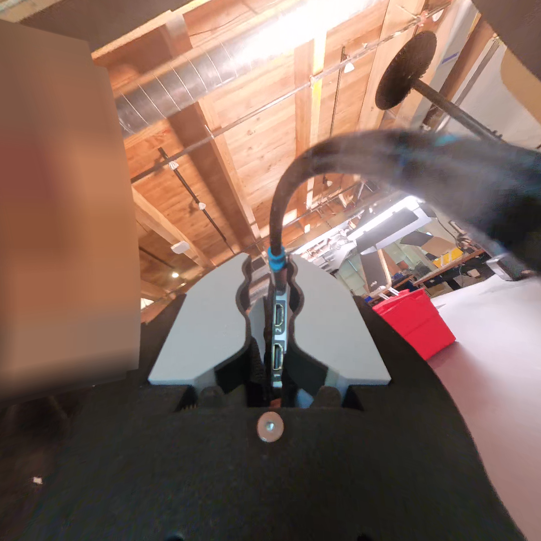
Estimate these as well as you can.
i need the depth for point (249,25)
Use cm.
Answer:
154.7 cm
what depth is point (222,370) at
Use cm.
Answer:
6.7 cm
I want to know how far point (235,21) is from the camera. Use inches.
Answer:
78.8 in
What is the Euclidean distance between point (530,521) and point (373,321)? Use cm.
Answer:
16.2 cm
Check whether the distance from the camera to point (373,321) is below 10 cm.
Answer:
Yes
